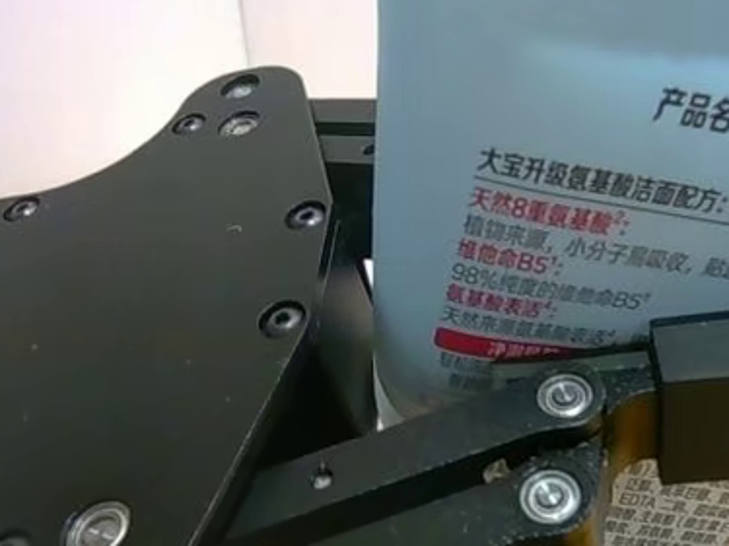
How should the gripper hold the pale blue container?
Gently, without squeezing hard.
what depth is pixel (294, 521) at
about 6.9 cm
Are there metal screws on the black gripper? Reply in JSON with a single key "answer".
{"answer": "yes"}
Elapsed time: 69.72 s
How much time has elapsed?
The elapsed time is 69.72 s.
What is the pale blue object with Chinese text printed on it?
It is a container of facial cleanser.
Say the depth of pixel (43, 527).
about 7.1 cm
